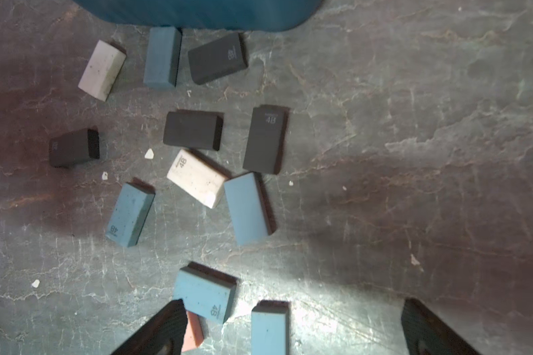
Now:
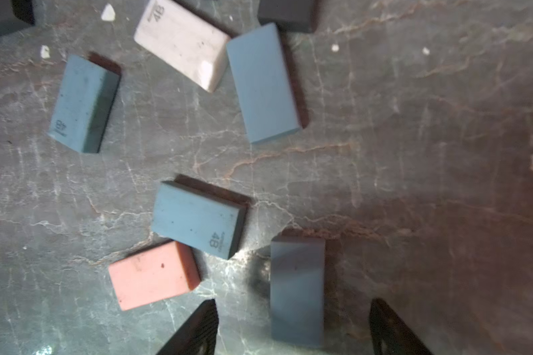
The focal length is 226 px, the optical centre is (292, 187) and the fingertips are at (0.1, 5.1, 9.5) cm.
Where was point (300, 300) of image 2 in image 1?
[270, 353]
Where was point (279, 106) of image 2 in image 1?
[255, 222]
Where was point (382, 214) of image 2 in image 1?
[324, 291]
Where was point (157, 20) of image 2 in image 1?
[182, 166]
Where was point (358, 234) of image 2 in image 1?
[309, 305]
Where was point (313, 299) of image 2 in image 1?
[280, 352]
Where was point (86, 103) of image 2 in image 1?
[132, 215]
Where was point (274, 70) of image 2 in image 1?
[252, 200]
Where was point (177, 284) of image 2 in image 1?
[187, 342]
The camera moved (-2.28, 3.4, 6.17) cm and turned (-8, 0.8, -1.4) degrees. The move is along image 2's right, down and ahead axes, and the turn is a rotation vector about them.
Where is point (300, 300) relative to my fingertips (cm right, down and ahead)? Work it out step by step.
Match in image 1: (270, 353)
Lens distortion: small
Without the rotation = (270, 353) rotated by (8, -0.8, 1.4) degrees = (265, 308)
Shift in x = 265 - 300 = -35 px
Pixels from centre = 265 - 292 = -27 px
Depth = (focal length * move right - pixels from centre * move ahead) / shift = (226 * (-2.28) - (-27) * 6.17) / (-35) = (-515.28 - (-166.59)) / (-35) = -348.69 / (-35) = 10.0 cm
Right of the camera ~ 0.3 cm
Down from the camera ~ 4.7 cm
From the fingertips = (right, down, depth) - fingertips = (0.3, 4.7, 10.0) - (0.1, 5.1, 9.5) = (0.2, -0.4, 0.5) cm
Is that point where the fingertips would close? maybe
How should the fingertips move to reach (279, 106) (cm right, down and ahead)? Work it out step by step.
Match in image 1: (255, 222)
Lens distortion: small, but non-square pixels can throw off triangulation
Estimated depth ~ 10.0 cm
Right of the camera ~ -0.6 cm
Down from the camera ~ -3.3 cm
From the fingertips = (right, down, depth) - fingertips = (-0.6, -3.3, 10.0) - (0.1, 5.1, 9.5) = (-0.7, -8.4, 0.5) cm
Is that point where the fingertips would close? no
